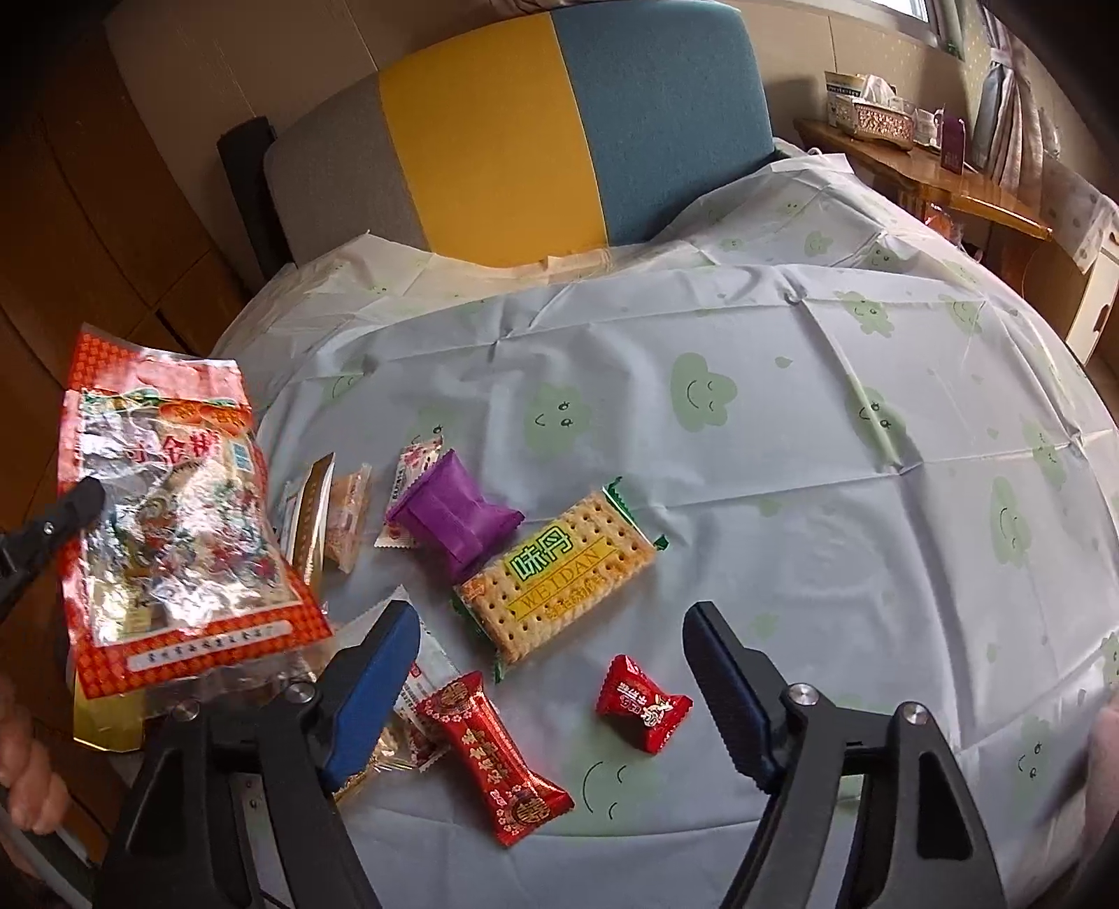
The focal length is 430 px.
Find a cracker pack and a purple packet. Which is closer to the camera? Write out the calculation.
Cracker pack: at (559, 577), depth ≈ 20.1 cm
Purple packet: at (454, 520), depth ≈ 22.4 cm
Comparison: 20.1 < 22.4
Closer to the camera: cracker pack
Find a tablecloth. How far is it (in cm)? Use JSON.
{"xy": [803, 433], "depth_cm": 22.8}
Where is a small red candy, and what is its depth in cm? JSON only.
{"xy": [639, 703], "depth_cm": 16.1}
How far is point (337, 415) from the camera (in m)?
0.34
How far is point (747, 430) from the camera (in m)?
0.24
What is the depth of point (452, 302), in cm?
63.3
